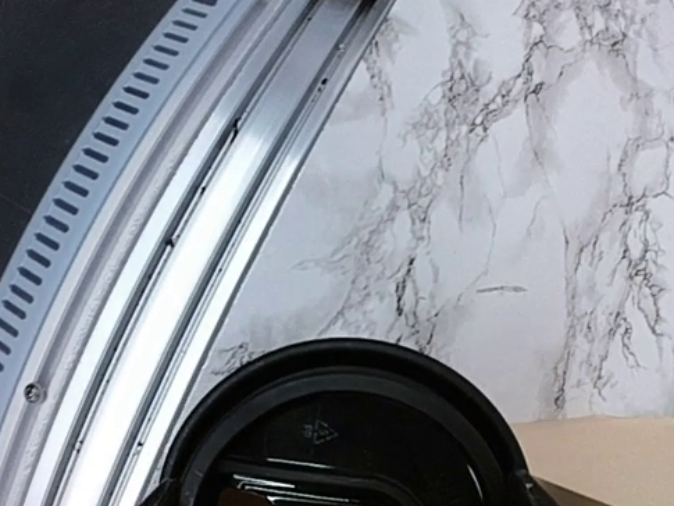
how far is pixel (104,68) from pixel (72,403) in real life
Use centimeters. Leave out the unit.
19.5

Out of pixel (104,68) and pixel (453,433), which is closer in?
pixel (453,433)

Need depth of pixel (400,327) from the camera. Use centimeters. Leave out the unit.
23.2

Where along the depth axis is pixel (72,403), counting from the camera, in centimeters? Leave out the unit.
21.1

What's the distance to pixel (142,2) from the camera position, in centimeters? Leave out the unit.
27.0

Does pixel (228,417) fall at a range of less than 4 centimetres from the camera? (yes/no)
No.

